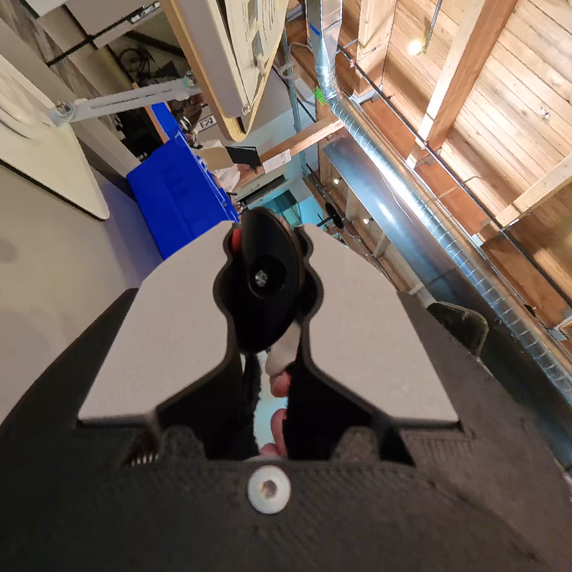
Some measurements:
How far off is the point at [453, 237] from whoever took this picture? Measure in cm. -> Its depth is about 386.5 cm.
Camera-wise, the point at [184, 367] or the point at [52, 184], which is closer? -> Looks like the point at [184, 367].
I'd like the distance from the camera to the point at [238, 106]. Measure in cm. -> Its depth is about 31.5 cm.
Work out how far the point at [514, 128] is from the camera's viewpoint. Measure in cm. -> I'd estimate 317.6 cm.
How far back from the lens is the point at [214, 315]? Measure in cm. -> Roughly 8.4 cm.
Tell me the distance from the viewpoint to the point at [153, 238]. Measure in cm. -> It's roughly 45.3 cm from the lens.
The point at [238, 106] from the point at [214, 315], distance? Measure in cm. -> They're about 29.5 cm apart.
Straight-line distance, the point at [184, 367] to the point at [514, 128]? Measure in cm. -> The distance is about 404.9 cm.
